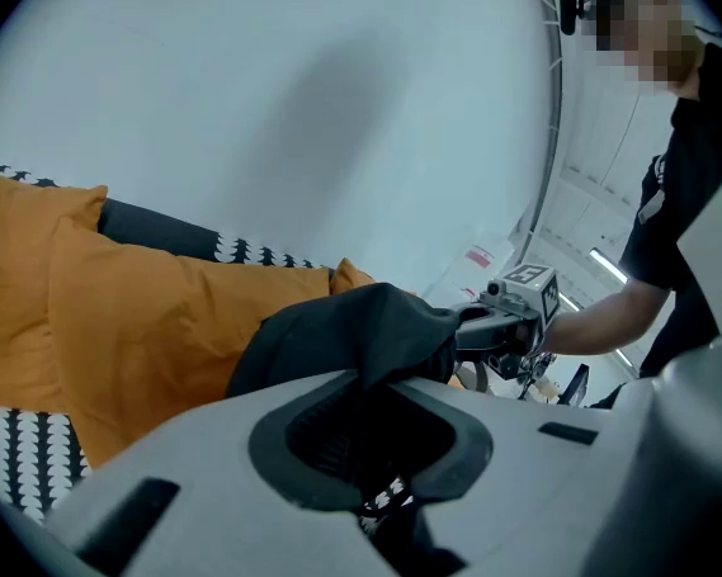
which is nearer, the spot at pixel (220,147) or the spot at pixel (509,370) the spot at pixel (509,370)
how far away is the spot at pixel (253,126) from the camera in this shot The depth is 10.6 inches.
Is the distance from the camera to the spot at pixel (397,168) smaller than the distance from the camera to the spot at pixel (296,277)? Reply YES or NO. NO
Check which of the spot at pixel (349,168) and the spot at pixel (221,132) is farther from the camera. The spot at pixel (349,168) is more distant.
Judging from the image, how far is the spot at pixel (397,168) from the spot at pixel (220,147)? About 19.0 inches, straight-line.
